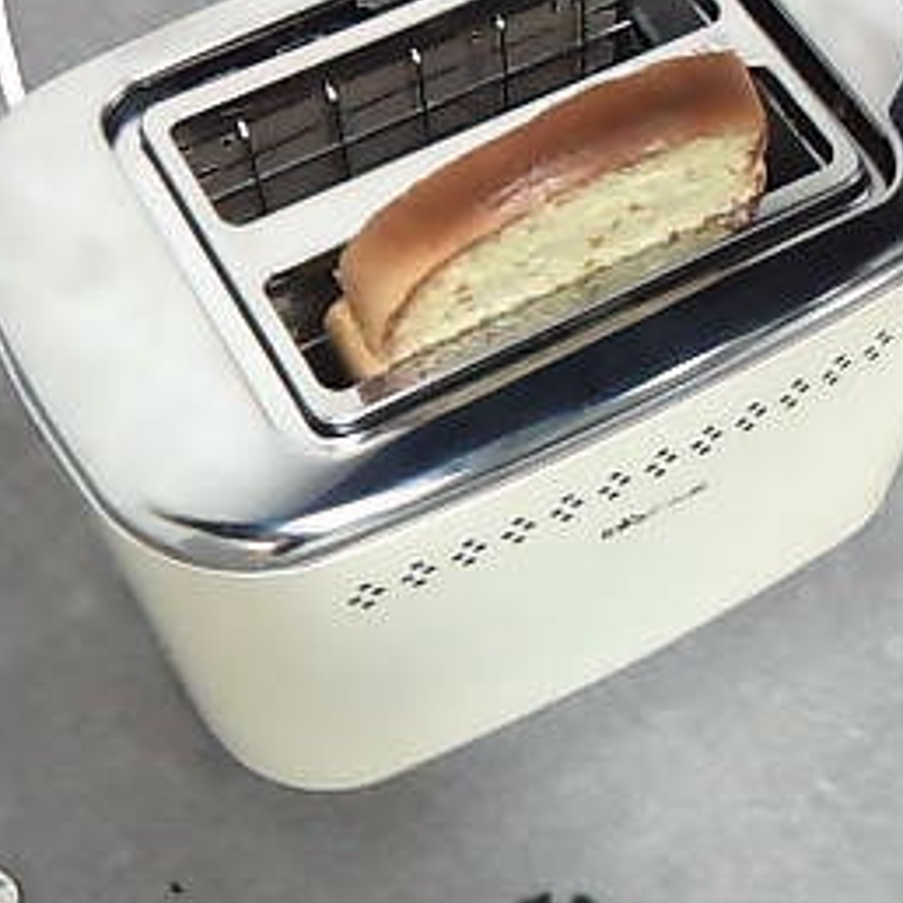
measured distance the toaster near [383, 565] to the bread near [642, 169] (centimetres): 10.6
the bread depth (from camera) (centimetres): 34.8
the bread longest visible dimension (centimetres): 10.8
